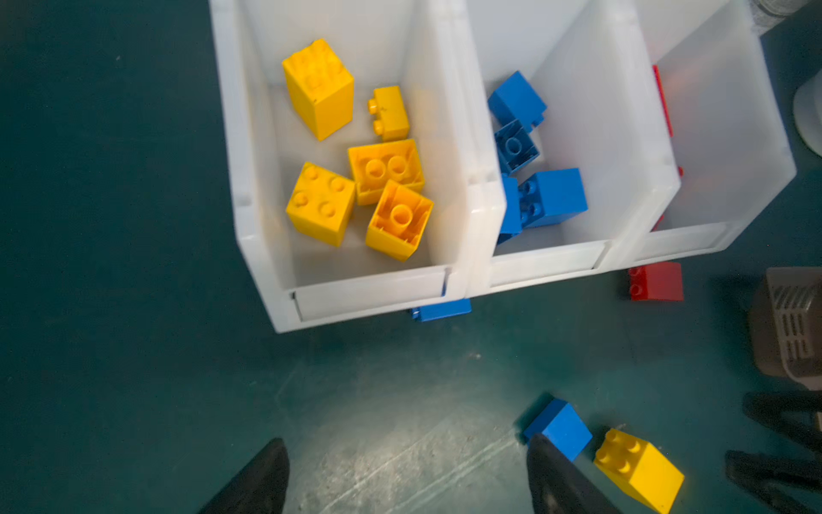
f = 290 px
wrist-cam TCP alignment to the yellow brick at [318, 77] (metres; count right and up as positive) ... -0.053, 0.111
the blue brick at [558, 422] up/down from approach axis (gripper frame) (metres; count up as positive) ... -0.097
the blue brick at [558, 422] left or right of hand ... right
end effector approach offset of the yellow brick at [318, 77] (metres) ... 0.152
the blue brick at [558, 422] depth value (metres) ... 0.211
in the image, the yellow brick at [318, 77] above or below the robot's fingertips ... above
